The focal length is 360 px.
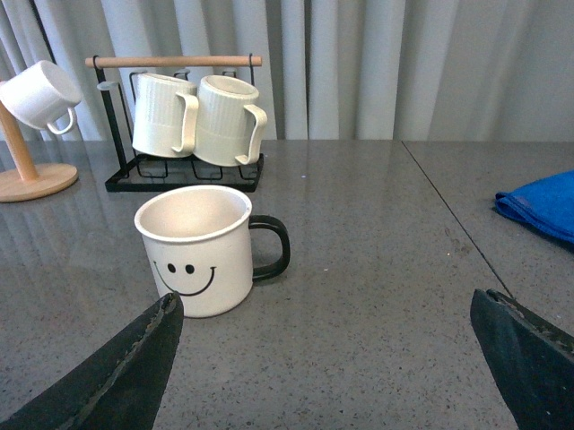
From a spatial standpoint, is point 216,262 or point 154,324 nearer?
point 154,324

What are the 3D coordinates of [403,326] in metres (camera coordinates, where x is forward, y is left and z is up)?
(0.286, -0.093, -0.086)

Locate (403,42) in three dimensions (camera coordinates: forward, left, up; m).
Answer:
(0.619, -0.202, 0.309)

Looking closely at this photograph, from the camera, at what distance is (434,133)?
0.699 metres

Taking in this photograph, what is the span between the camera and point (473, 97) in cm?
66.2

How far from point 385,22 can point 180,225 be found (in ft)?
1.611

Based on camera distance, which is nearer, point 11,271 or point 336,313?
point 336,313

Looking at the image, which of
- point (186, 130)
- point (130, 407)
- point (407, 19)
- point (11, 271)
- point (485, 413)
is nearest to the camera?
point (130, 407)

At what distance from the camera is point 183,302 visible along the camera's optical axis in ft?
0.940

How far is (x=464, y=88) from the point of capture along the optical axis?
65.4 centimetres

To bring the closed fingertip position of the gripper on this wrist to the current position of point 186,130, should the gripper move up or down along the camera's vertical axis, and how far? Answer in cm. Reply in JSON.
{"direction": "up", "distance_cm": 13.0}

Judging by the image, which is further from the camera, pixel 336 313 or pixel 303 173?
pixel 303 173

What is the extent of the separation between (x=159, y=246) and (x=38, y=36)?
58.6cm

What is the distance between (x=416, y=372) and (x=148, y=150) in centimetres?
38.3

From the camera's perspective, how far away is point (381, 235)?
40.1cm

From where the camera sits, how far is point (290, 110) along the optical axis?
2.202 ft

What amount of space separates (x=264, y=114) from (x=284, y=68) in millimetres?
254

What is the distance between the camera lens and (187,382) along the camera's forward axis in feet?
0.803

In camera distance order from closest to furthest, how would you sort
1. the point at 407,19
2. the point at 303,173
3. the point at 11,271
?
the point at 11,271
the point at 303,173
the point at 407,19

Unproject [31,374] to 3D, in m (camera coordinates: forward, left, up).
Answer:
(0.251, 0.181, -0.110)

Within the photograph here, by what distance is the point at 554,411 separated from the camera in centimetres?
7.3

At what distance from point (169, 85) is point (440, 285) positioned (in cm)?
36.2

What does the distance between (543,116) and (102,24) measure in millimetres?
822

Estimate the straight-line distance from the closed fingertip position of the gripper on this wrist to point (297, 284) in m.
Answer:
0.235

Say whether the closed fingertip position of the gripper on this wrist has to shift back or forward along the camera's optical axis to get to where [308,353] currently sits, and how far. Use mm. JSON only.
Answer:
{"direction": "forward", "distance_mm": 165}

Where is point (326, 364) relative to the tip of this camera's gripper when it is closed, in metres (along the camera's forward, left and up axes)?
(0.157, -0.020, -0.082)

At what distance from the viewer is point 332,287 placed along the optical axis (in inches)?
12.92
